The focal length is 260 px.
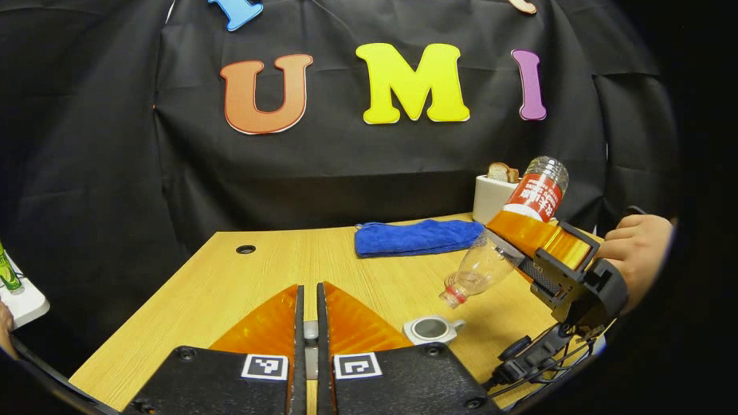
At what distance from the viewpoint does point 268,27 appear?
615 mm

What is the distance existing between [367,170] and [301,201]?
22.5 cm

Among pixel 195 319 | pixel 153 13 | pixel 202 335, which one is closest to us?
pixel 202 335

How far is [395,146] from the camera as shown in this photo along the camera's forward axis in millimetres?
736

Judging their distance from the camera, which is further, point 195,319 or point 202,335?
point 195,319

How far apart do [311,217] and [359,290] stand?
379 millimetres

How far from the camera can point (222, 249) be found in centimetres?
57.9

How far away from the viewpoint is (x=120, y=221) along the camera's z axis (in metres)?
0.479

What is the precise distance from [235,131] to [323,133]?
27.9 centimetres

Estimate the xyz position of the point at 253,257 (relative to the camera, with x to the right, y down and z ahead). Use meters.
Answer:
(-0.270, 0.145, 0.560)

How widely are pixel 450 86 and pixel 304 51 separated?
0.491 m

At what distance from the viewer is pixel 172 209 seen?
2.208 ft

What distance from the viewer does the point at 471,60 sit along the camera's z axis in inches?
26.95

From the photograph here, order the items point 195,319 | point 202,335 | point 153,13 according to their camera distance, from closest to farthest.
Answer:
point 202,335 → point 195,319 → point 153,13

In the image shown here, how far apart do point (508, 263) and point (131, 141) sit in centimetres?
93.3

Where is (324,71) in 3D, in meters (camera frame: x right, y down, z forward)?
(-0.116, -0.473, 0.670)

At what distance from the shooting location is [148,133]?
55.8cm

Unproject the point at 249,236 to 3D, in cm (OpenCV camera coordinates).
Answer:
(-34.6, 10.4, 69.0)

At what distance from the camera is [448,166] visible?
76.5 centimetres

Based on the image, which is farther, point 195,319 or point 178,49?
point 178,49

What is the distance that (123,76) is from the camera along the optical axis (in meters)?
0.401

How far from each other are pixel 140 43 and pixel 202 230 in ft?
2.749

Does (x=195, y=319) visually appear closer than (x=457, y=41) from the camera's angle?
Yes
